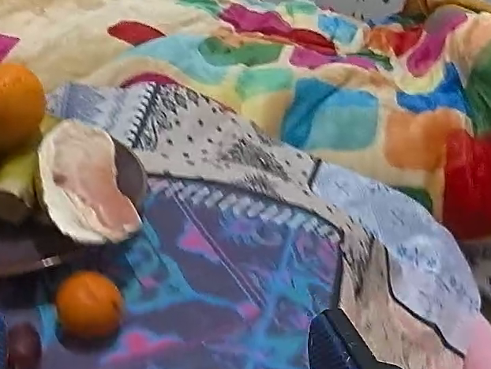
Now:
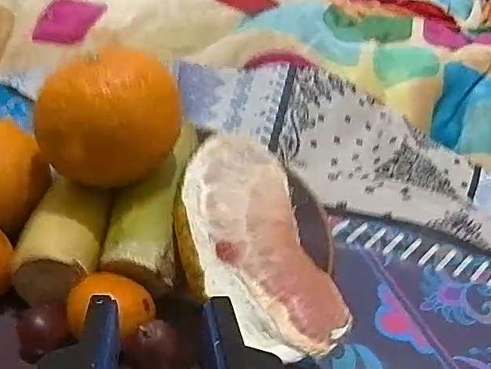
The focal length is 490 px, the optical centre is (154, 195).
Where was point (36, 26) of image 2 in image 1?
out of view
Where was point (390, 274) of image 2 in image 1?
[194, 213]
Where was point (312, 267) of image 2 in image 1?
[118, 192]
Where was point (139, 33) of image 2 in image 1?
[43, 61]
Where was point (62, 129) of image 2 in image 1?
out of view
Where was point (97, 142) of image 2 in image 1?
out of view
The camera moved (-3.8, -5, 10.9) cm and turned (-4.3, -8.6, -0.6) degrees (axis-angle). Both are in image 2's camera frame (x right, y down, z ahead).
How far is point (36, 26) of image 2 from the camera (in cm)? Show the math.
In image 1: out of view, so can't triangulate
Estimated depth: about 60.6 cm
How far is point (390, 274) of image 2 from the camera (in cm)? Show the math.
In image 1: (194, 213)
Lens distortion: too large to triangulate
Estimated depth: about 21.7 cm
